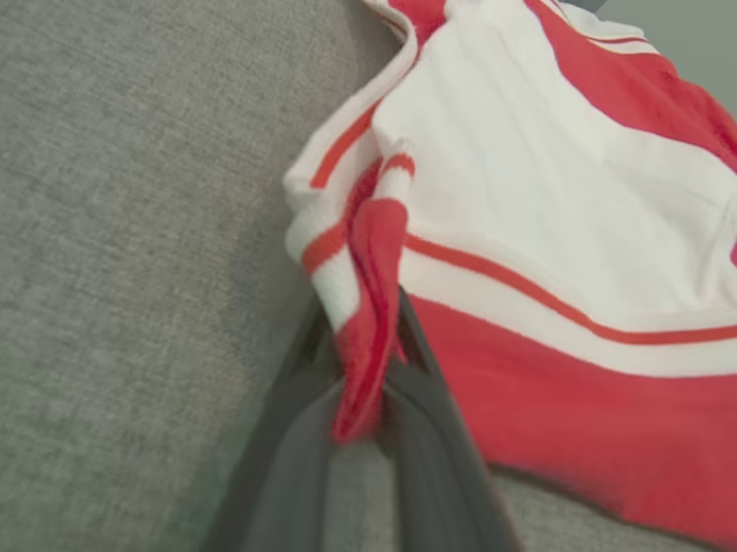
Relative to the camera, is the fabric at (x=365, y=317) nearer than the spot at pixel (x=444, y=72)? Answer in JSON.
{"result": true}
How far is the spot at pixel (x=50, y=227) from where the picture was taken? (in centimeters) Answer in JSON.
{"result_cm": 8.8}
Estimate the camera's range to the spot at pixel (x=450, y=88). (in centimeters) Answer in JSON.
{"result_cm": 13.8}
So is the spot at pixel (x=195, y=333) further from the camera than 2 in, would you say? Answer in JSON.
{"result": true}
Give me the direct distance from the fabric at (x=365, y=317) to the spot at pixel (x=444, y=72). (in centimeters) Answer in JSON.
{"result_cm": 8.1}
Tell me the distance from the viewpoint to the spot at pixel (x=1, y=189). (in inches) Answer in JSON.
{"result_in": 3.4}
